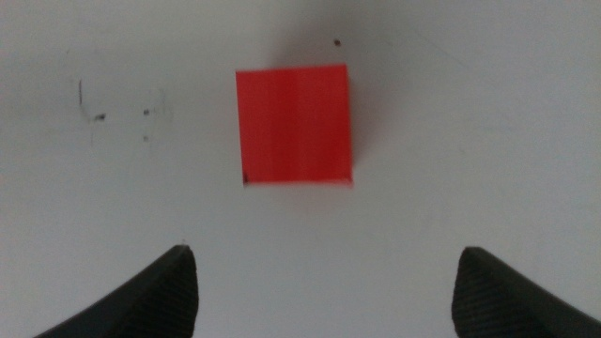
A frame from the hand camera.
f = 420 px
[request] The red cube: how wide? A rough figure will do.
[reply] 5cm
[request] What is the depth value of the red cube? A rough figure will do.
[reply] 18cm
